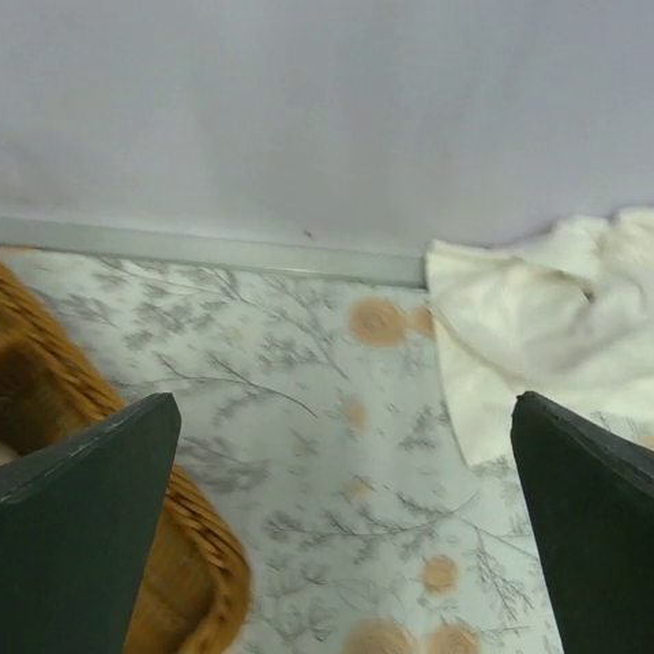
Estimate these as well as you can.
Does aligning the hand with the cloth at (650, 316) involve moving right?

Yes

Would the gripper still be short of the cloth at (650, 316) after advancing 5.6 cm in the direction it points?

Yes

